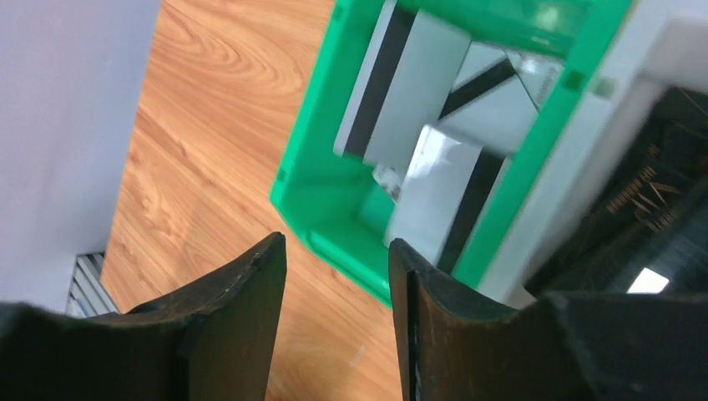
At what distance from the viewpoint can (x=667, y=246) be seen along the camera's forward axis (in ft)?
0.501

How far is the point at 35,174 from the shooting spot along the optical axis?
445 mm

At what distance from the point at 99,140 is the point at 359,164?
16.64 inches

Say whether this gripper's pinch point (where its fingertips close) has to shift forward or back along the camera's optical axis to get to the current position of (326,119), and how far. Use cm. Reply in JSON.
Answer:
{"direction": "forward", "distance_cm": 4.9}

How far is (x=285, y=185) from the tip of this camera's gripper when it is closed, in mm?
65

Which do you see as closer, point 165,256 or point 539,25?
point 539,25

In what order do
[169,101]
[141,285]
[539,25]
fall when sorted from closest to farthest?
[539,25] < [169,101] < [141,285]

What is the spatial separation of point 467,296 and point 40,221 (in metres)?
0.597

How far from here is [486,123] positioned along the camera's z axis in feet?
0.653

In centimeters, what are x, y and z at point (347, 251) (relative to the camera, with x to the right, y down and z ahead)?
(-0.2, 3.3, 22.3)

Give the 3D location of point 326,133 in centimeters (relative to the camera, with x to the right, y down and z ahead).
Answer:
(-1.4, -3.7, 20.3)

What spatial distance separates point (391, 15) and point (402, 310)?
146mm

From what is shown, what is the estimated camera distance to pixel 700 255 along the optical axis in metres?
0.148

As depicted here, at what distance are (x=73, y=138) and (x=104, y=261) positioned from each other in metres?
0.174

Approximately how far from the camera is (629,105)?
164mm

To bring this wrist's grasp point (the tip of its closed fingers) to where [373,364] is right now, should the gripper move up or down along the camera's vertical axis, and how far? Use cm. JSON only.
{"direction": "down", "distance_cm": 10.6}

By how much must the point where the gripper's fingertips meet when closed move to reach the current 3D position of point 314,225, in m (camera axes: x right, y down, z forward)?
(-0.018, 0.000, 0.088)

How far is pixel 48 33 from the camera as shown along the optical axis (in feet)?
1.264

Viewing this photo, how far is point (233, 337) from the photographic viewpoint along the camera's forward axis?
0.277ft

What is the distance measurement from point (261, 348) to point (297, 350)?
217mm

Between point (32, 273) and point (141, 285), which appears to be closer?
point (141, 285)

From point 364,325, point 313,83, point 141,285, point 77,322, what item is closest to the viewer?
point 77,322

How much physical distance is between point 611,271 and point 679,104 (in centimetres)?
8.0

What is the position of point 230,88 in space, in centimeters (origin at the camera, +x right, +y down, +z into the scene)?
(-11.5, -10.5, 34.1)

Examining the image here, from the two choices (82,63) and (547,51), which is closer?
(547,51)

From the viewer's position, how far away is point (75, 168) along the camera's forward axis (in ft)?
1.561

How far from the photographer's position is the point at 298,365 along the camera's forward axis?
12.11 inches
